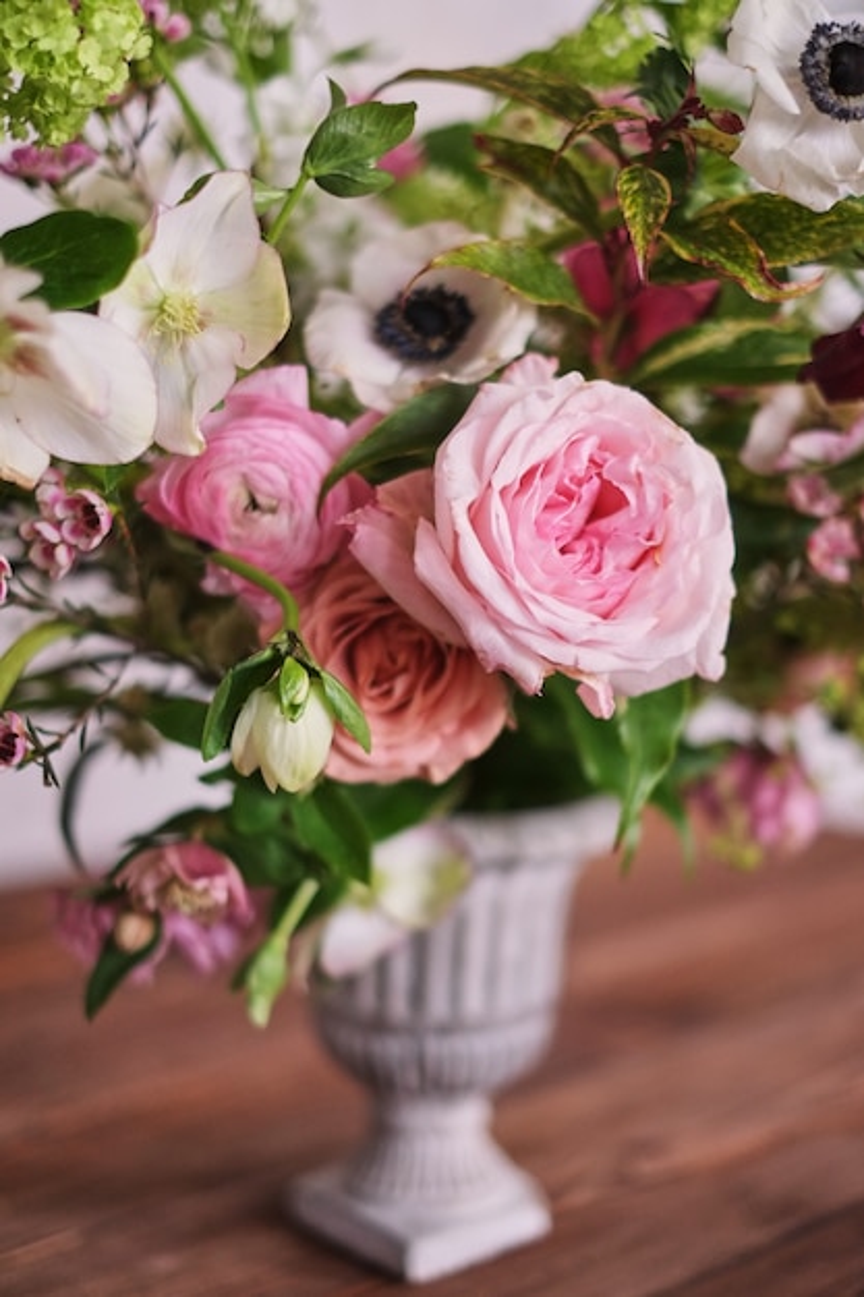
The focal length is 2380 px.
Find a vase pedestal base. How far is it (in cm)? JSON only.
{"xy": [419, 1225], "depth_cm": 86.7}
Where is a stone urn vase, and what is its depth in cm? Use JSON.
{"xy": [452, 1055], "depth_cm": 88.4}
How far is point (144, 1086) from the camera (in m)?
1.022
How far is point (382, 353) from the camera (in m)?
0.743
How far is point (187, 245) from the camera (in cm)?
66.1
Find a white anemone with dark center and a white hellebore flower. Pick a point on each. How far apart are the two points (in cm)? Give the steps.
White anemone with dark center: at (415, 320), depth ≈ 75.0 cm
White hellebore flower: at (202, 303), depth ≈ 66.7 cm
Offset across the image ≈ 6.0 cm
Depth offset = 75.0 − 66.7 = 8.3 cm
Straight-line distance = √(offset across the image² + depth offset²) = √(6.0² + 8.3²) = 10.2 cm
